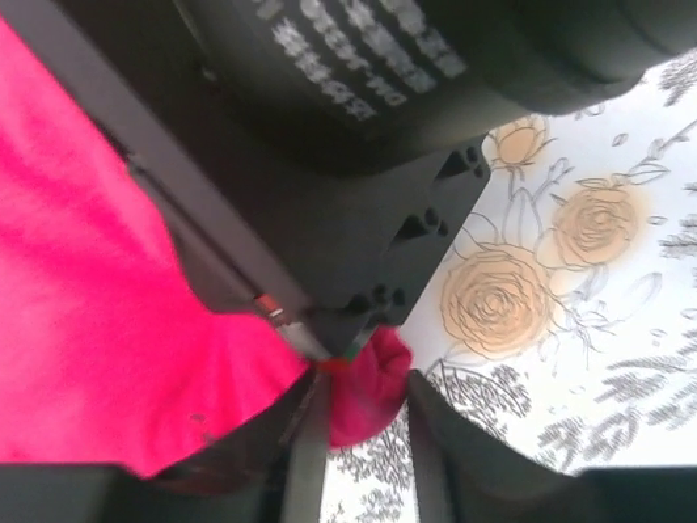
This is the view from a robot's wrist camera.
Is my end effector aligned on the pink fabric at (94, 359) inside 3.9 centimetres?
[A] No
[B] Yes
[A] No
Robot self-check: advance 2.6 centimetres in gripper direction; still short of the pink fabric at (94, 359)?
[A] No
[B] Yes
[A] No
